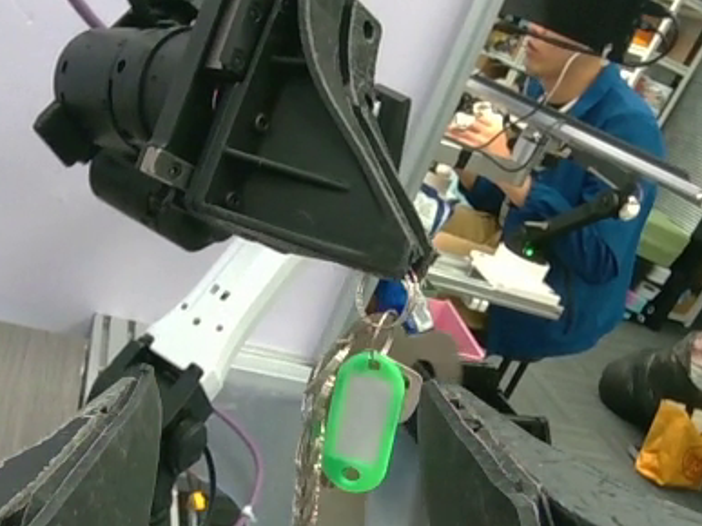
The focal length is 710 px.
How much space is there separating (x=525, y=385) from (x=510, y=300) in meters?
1.932

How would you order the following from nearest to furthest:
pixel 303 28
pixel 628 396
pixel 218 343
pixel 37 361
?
pixel 303 28
pixel 218 343
pixel 37 361
pixel 628 396

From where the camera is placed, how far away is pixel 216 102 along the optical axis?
10.41 inches

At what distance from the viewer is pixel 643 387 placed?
10.569 feet

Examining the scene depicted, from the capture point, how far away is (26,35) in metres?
0.689

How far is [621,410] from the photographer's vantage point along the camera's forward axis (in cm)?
333.2

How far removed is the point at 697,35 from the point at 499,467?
5.470 metres

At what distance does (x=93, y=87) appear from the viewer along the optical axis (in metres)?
0.309

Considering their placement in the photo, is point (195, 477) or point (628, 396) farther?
point (628, 396)

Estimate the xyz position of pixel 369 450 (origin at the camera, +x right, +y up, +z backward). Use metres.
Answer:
(0.005, -0.055, -0.206)

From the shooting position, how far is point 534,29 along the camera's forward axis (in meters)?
0.923

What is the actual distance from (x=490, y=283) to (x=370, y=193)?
123.7 centimetres

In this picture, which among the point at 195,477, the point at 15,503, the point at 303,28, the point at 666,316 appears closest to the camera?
the point at 15,503

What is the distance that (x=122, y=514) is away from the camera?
10.7 cm

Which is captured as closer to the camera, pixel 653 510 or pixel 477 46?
pixel 653 510

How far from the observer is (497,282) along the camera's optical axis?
1456 mm

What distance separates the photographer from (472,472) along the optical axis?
0.337ft

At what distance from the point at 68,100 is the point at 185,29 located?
0.071m

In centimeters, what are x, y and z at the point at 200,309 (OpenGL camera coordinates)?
(-11.6, -3.6, -54.0)

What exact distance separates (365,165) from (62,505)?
0.569 feet

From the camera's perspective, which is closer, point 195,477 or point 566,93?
point 195,477

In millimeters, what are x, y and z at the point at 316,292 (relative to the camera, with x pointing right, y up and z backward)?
(-44, -38, -889)

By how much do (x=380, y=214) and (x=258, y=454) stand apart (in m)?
0.528
